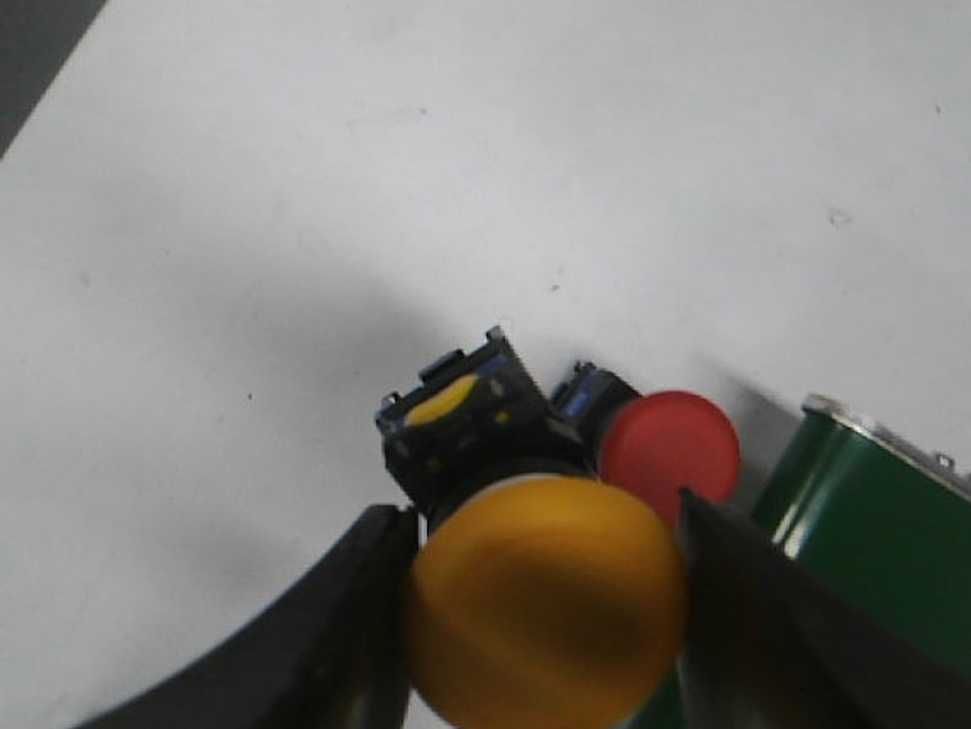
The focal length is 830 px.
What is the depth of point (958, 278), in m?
0.316
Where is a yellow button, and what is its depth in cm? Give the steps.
Location: (544, 597)
Edge pixels: (404, 611), (685, 611)
Size in pixels = 685 - 404 = 281 px
Real size ≈ 3.5 cm
Distance from the camera = focal length · real size / size in pixels = 830 · 3.5 / 281 = 10.3 cm
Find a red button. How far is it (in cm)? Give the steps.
Location: (671, 441)
Edge pixels: (619, 416), (732, 490)
Size in pixels = √((732 - 619)² + (490 - 416)²) = 135 px
Real size ≈ 3.7 cm
Distance from the camera = focal length · real size / size in pixels = 830 · 3.7 / 135 = 22.7 cm
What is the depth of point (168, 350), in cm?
25.3
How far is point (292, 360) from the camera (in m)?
0.262
